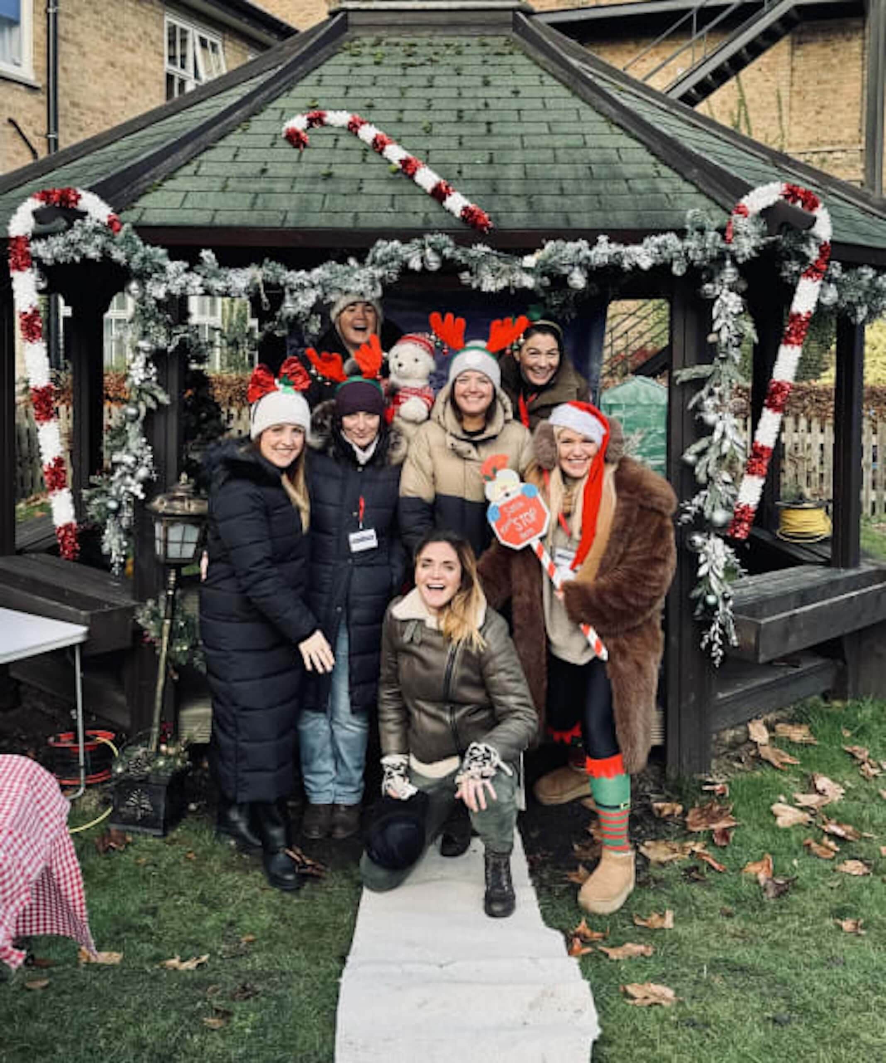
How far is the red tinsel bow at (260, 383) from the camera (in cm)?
522.7
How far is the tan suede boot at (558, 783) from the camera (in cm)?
543.0
